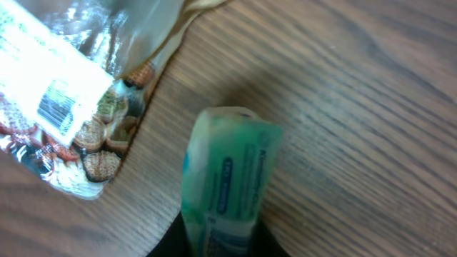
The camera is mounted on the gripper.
Compared with the white label, the green packet sits to the right in the photo.
The side of the image the green packet must move toward to reach the barcode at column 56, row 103 is the left.
The vertical direction in the picture that takes the green packet to the barcode is up.
In image terms, the vertical direction the white label must move to reach the green packet is down.
